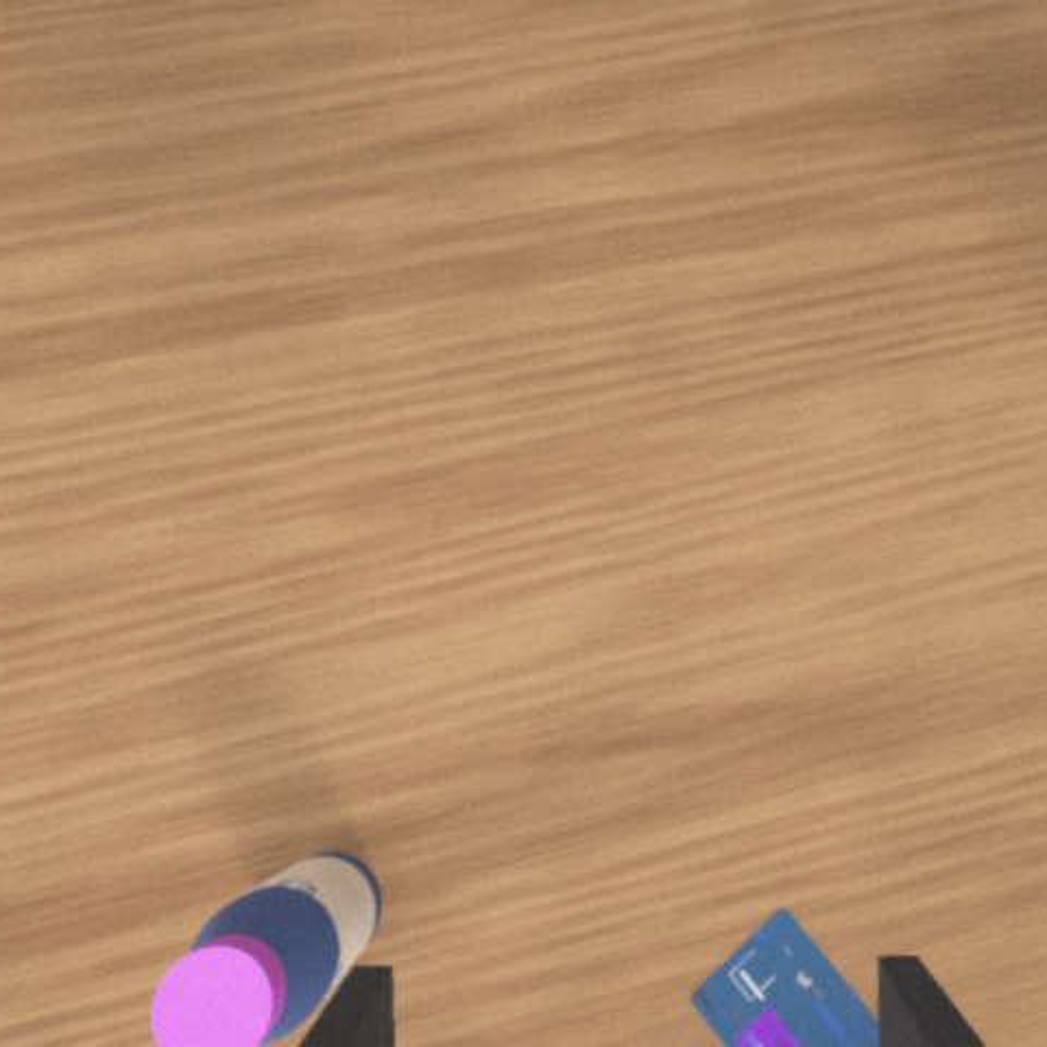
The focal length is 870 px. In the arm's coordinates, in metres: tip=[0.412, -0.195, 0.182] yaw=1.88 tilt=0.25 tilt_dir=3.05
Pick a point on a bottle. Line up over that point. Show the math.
Bottle: pixel (269, 956)
Spot straight below the gripper: (575, 823)
Error right in the image ≈ -0.088 m
Error up in the image ≈ -0.019 m
Image right, in the arm's axes = (cos(yaw), sin(yaw)) = (cos(1.88), sin(1.88)) = (-0.304, 0.953)
Image up, in the arm's axes = (-sin(yaw), cos(yaw)) = (-0.953, -0.304)
Move = error right * image right + error up * image up = -0.088 * (-0.304, 0.953) + (-0.019) * (-0.953, -0.304) = (0.045, -0.078) m
Goal = tip + move = (0.412, -0.195) + (0.045, -0.078) = (0.457, -0.273) m
Distance to move = sqrt(0.045^2 + (-0.078)^2) = 0.090 m
Lined up before moving (within 0.02 m)? 0.090 >= 0.02, so no
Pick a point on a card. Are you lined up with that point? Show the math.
Card: pixel (784, 995)
Spot straight below the gripper: (575, 823)
Error right in the image ≈ 0.085 m
Error up in the image ≈ -0.069 m
Image right, in the arm's axes = (cos(yaw), sin(yaw)) = (cos(1.88), sin(1.88)) = (-0.304, 0.953)
Image up, in the arm's axes = (-sin(yaw), cos(yaw)) = (-0.953, -0.304)
Move = error right * image right + error up * image up = 0.085 * (-0.304, 0.953) + (-0.069) * (-0.953, -0.304) = (0.040, 0.102) m
Goal = tip + move = (0.412, -0.195) + (0.040, 0.102) = (0.452, -0.093) m
Distance to move = sqrt(0.040^2 + 0.102^2) = 0.110 m
Lined up (within 0.02 m)? 0.110 >= 0.02, so no
